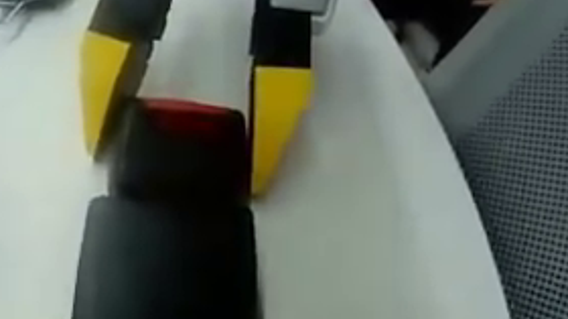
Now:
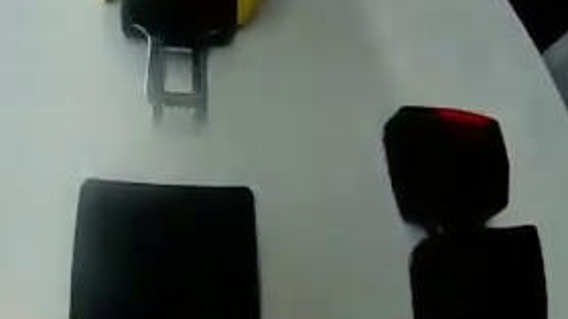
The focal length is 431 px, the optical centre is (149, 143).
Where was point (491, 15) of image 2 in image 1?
[363, 41]
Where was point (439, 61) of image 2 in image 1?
hidden
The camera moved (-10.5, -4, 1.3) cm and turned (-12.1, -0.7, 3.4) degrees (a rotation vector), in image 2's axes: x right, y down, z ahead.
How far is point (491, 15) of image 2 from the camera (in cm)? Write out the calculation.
Match in image 1: (363, 41)
Lens distortion: too large to triangulate
Estimated depth ≈ 23.2 cm
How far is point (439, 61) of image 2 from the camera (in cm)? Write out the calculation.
Match in image 1: hidden, so can't triangulate
Estimated depth ≈ 20.0 cm
